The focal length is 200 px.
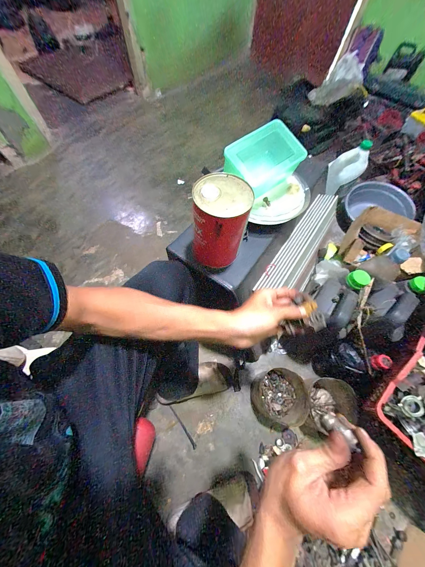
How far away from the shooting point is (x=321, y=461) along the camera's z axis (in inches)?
7.74

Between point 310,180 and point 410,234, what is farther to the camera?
point 310,180

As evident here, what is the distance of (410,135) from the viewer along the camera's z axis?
112.0 centimetres

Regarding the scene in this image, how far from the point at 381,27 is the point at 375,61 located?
13.8cm

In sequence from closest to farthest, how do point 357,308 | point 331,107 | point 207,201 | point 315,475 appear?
point 315,475
point 207,201
point 357,308
point 331,107

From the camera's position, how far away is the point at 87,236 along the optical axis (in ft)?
3.08

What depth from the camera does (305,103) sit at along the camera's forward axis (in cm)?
104.1

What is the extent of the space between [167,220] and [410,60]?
1.75 metres

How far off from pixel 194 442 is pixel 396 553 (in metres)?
0.58

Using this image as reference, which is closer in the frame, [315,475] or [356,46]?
[315,475]

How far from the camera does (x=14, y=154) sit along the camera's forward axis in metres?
1.18

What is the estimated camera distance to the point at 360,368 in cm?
56.3

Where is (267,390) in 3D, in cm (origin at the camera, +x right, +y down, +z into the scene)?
(17.5, 34.0, 65.0)

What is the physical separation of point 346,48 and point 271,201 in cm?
155.2

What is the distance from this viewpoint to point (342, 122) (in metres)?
1.19

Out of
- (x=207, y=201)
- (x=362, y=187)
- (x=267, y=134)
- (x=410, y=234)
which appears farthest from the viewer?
(x=362, y=187)

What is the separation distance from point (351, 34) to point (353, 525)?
2.05m

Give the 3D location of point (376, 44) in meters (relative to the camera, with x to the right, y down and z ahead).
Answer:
(0.949, -1.382, 1.181)

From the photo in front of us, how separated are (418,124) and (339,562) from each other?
184.8cm

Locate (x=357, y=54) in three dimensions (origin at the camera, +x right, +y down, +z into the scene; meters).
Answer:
(0.853, -1.349, 1.203)

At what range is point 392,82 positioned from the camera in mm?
1291

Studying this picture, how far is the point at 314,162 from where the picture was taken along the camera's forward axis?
1.35m

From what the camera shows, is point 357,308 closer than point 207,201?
No
